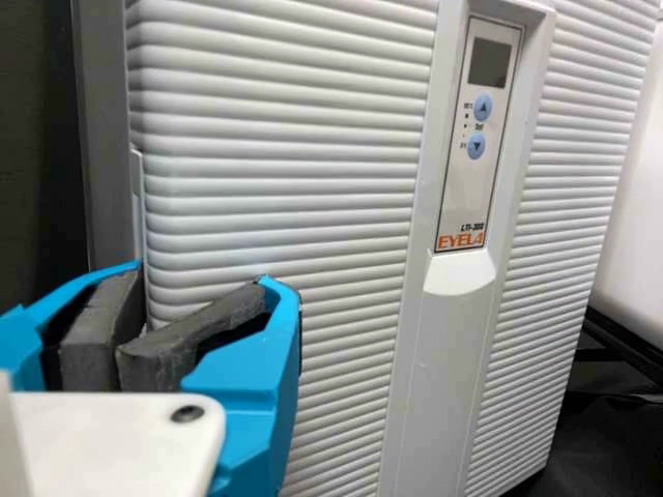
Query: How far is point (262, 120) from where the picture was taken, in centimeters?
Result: I'd estimate 17.4cm.
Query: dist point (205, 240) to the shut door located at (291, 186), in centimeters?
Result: That's roughly 4.0cm.
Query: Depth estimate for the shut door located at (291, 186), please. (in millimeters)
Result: About 187mm from the camera.
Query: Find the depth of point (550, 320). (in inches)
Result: Depth: 12.7in.
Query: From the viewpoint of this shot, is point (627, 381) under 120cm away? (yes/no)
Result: yes
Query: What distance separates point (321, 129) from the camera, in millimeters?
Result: 187mm or so.
